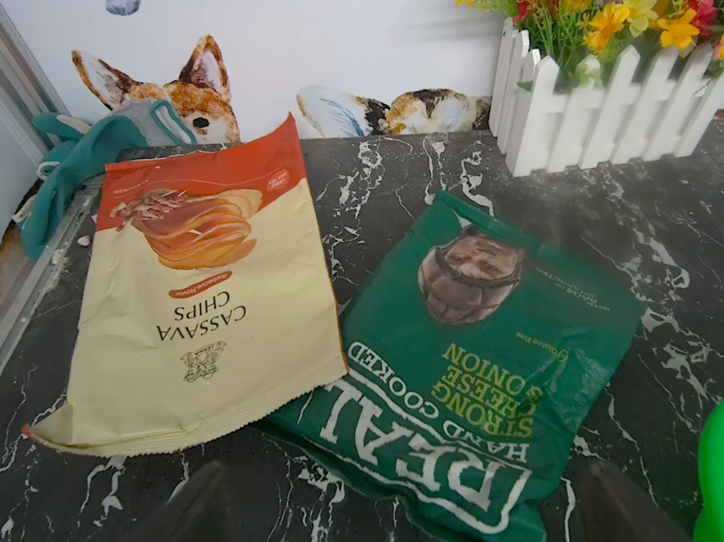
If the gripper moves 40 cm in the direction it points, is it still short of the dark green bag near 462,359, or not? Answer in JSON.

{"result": false}

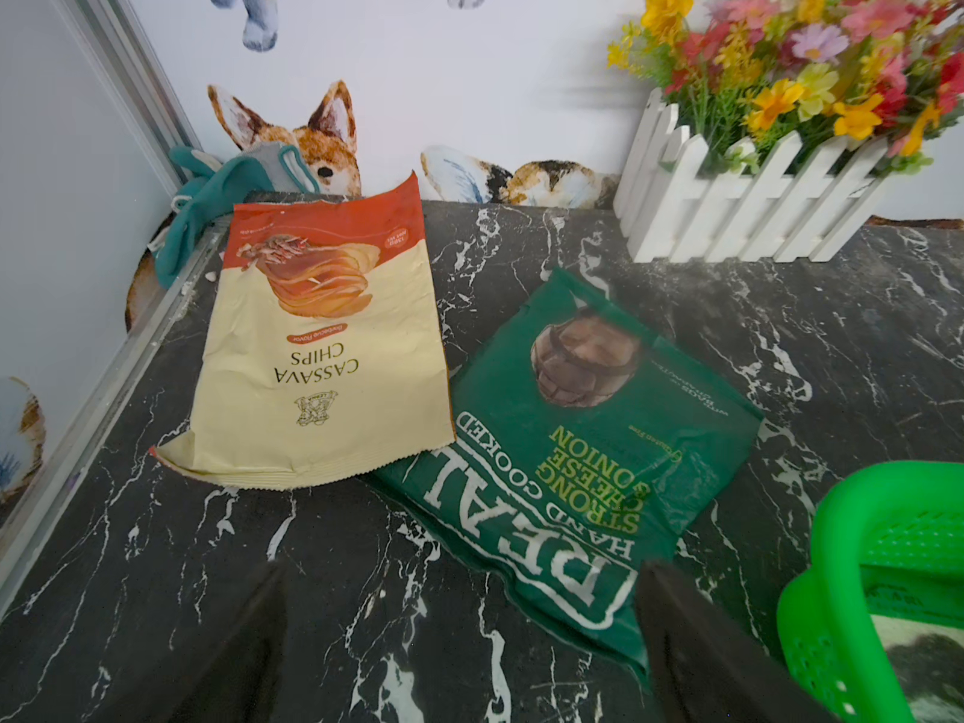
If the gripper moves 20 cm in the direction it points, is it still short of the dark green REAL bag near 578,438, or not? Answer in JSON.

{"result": false}

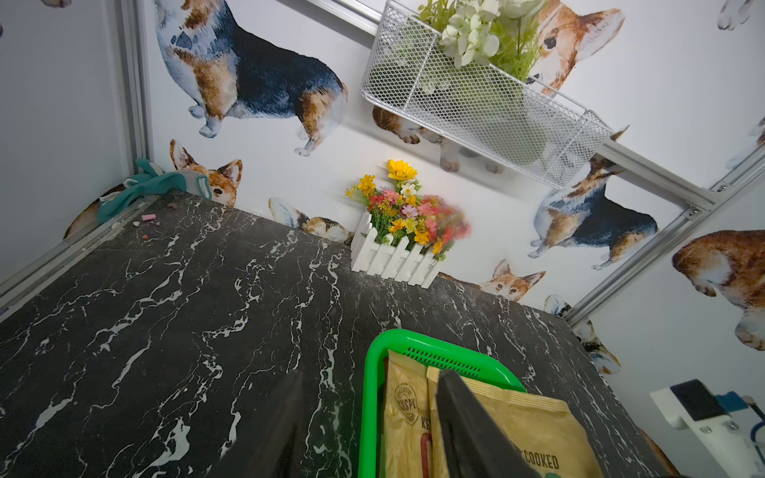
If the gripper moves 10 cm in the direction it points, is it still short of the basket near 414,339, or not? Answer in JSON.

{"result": true}

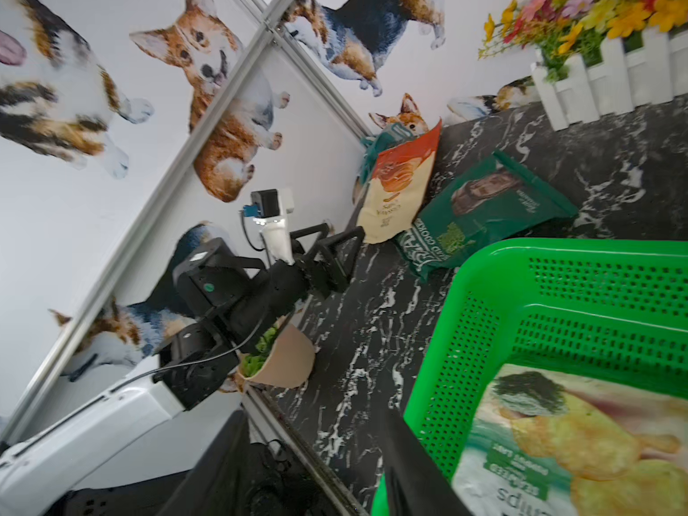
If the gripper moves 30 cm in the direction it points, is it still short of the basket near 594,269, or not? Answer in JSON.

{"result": false}

